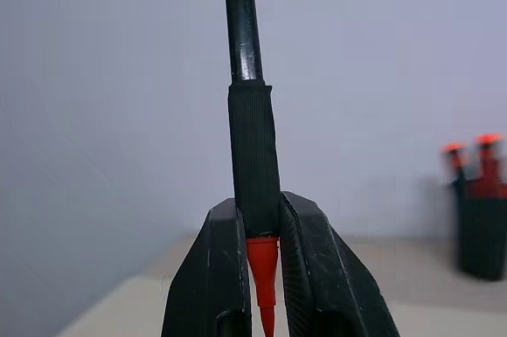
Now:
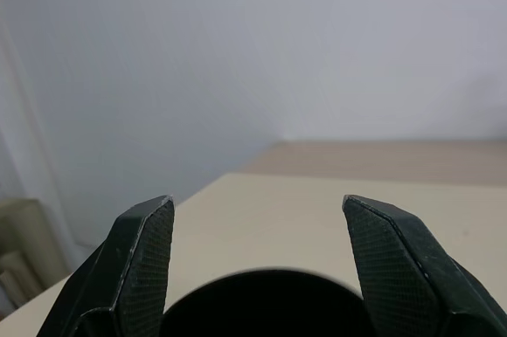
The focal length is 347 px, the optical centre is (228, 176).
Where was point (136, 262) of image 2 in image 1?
on the gripper
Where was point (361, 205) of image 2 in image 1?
on the gripper
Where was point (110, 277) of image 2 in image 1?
on the gripper
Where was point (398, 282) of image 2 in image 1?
on the gripper
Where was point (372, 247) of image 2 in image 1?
on the gripper
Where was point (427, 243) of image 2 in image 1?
on the gripper
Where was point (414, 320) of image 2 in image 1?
on the gripper
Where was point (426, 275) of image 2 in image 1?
on the gripper
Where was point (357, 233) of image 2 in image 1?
on the gripper
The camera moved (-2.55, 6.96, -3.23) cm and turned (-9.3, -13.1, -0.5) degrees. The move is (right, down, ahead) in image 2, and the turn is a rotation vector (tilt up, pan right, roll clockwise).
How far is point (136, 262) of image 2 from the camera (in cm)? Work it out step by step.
Same point in image 1: it moves with the camera, so can't triangulate
Estimated depth ~ 6.8 cm
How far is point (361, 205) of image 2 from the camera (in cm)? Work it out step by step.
Same point in image 1: it moves with the camera, so can't triangulate
Estimated depth ~ 9.1 cm
